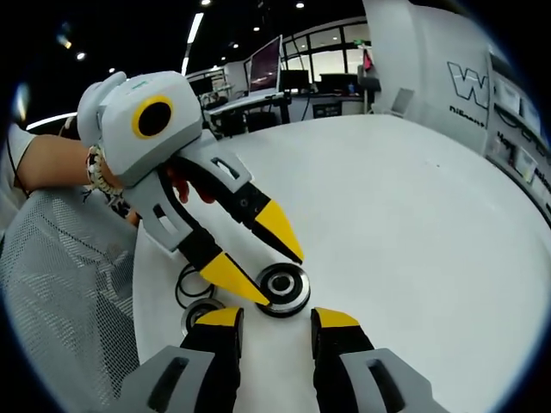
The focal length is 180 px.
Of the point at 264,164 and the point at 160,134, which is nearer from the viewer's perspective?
the point at 160,134

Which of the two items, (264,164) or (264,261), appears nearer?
(264,261)

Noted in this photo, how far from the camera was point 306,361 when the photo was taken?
9.8 centimetres

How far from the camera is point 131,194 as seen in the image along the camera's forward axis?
0.10 meters

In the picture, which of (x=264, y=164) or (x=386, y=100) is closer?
(x=264, y=164)

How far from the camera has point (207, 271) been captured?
0.11m

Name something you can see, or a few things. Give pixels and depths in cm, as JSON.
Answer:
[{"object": "wheel", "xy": [285, 288], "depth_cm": 12.7}]

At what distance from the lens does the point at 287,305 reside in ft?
0.39

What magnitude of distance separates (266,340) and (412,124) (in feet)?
3.50

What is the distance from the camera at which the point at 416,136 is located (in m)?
0.48

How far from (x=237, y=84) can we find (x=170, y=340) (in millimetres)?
5787

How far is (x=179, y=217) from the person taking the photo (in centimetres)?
11.1

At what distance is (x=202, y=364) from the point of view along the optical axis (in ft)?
0.16

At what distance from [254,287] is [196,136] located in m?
0.12

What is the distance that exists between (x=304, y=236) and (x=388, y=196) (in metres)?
0.14

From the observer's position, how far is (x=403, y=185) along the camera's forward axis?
24.3cm

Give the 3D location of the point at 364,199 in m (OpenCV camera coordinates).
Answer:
(0.117, -0.027, 0.226)

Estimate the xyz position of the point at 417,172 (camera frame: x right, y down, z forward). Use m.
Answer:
(0.273, -0.091, 0.272)
